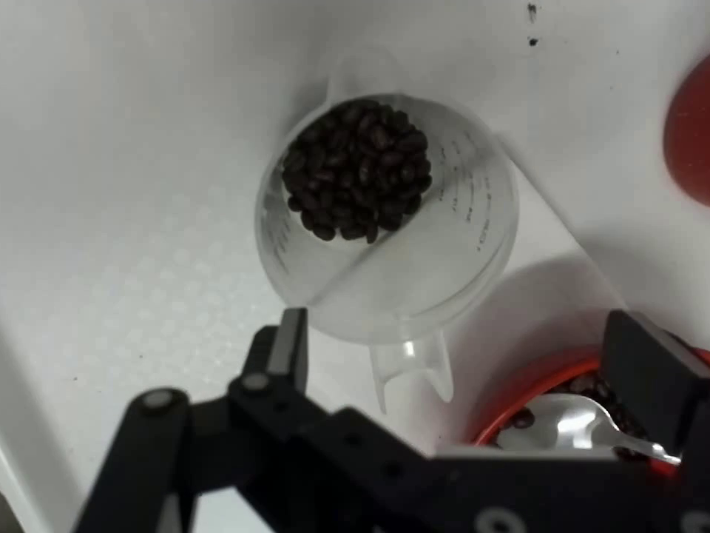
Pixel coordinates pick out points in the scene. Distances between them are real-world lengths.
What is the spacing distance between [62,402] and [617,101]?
0.314 meters

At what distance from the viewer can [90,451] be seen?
0.963 ft

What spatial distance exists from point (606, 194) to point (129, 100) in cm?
22.8

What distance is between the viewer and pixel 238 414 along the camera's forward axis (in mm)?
112

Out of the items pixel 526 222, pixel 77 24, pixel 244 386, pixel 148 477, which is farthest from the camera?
pixel 526 222

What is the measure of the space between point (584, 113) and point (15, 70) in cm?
25.2

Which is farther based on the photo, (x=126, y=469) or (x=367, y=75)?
(x=367, y=75)

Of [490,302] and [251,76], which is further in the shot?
[490,302]

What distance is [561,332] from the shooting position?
287 millimetres

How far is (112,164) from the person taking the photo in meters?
0.244

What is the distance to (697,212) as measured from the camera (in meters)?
0.277

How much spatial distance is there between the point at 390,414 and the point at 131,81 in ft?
0.693

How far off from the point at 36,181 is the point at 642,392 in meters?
0.249

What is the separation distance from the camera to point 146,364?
0.280 metres

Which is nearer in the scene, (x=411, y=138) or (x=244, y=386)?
(x=244, y=386)

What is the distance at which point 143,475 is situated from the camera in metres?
0.090

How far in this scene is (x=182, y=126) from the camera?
24.2cm

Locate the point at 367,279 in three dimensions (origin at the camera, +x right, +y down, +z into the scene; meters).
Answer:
(0.006, 0.006, 0.264)

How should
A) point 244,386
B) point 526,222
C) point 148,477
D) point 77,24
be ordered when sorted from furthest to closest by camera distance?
point 526,222
point 77,24
point 244,386
point 148,477

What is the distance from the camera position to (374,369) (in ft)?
0.943

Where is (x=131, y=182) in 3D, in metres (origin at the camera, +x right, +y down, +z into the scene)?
(-0.102, -0.038, 0.247)

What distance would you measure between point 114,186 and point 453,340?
0.183 meters

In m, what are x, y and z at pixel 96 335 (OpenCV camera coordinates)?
(-0.130, 0.035, 0.271)
